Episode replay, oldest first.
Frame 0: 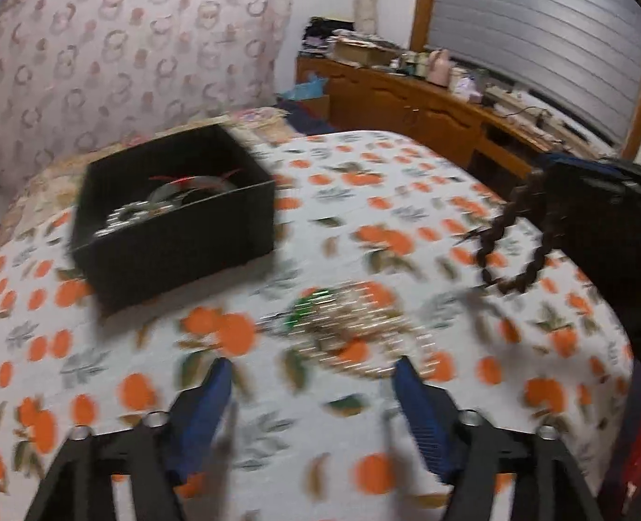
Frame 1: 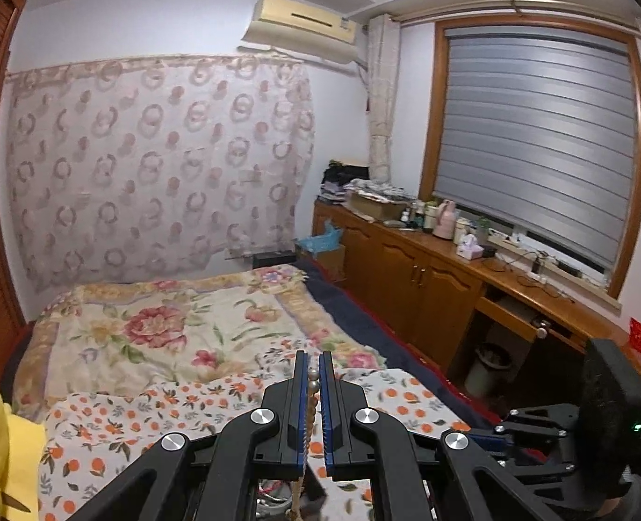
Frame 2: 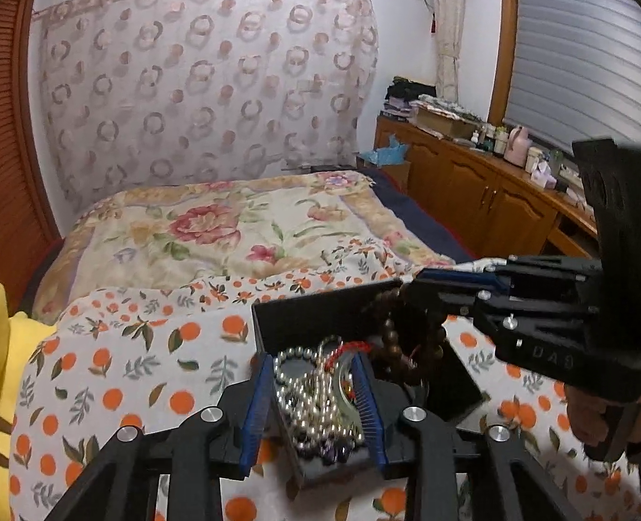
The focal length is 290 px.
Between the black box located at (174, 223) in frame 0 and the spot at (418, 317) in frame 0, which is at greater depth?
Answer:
The spot at (418, 317) in frame 0.
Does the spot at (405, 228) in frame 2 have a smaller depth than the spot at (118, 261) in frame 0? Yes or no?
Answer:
No.
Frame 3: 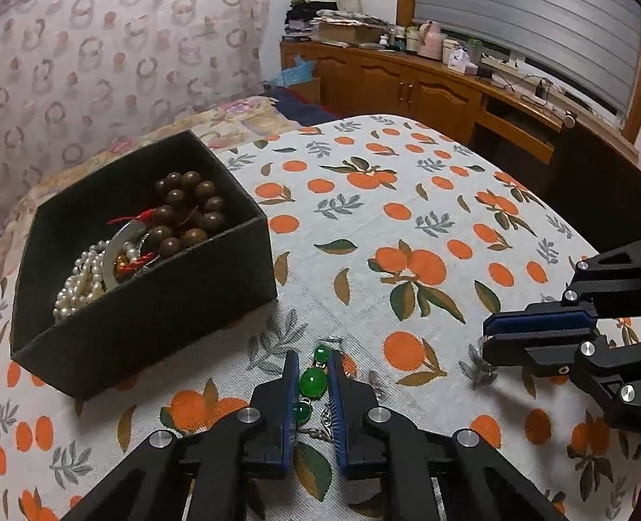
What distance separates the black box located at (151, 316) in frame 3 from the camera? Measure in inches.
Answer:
Around 4.0 inches.
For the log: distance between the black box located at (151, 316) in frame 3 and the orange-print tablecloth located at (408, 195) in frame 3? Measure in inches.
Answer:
Around 7.9 inches.
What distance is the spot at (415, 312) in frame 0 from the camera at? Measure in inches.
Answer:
Around 6.9 inches.
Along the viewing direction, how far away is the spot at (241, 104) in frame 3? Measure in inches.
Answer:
Around 46.3 inches.
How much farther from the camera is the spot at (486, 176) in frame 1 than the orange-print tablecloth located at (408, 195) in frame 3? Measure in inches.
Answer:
54.4 inches.
